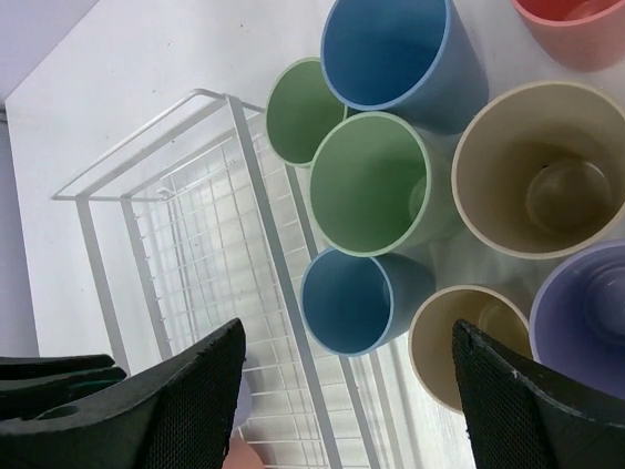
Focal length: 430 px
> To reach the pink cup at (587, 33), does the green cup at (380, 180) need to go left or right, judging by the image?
Right
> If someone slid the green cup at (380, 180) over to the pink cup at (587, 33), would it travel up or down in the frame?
Up
